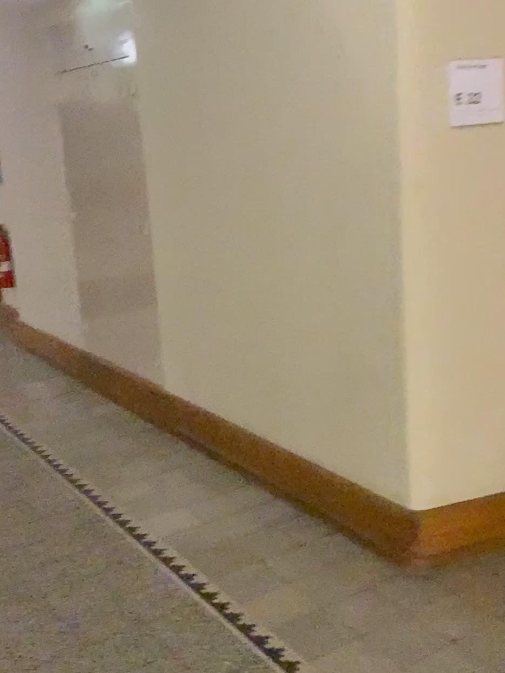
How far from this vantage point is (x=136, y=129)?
4484 millimetres

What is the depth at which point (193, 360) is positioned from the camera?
14.4ft

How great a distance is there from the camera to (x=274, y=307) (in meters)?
3.62

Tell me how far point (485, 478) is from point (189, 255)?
186 cm

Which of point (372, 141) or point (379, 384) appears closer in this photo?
point (372, 141)

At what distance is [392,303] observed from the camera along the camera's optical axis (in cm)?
292

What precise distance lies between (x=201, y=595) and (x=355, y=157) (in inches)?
62.5

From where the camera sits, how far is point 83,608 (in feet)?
9.64

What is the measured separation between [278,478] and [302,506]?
197 mm

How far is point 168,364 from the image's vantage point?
4633 mm

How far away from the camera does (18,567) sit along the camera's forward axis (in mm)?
3246

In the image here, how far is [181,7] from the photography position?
383cm

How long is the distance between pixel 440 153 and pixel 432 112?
0.43ft

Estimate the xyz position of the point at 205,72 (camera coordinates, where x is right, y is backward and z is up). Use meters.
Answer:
(-0.21, -3.76, 1.16)

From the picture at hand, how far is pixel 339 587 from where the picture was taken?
2.95m

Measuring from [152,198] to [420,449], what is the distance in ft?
7.12

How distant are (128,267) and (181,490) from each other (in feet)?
5.07

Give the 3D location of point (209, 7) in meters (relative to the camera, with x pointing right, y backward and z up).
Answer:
(-0.18, -3.62, 1.40)

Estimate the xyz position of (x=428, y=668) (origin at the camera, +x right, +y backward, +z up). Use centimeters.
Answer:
(50, -247, -95)
